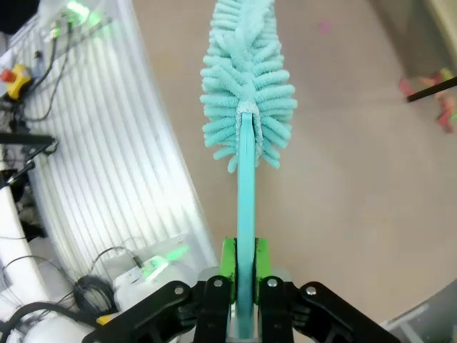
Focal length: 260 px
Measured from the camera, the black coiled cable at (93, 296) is 59.3 cm away.
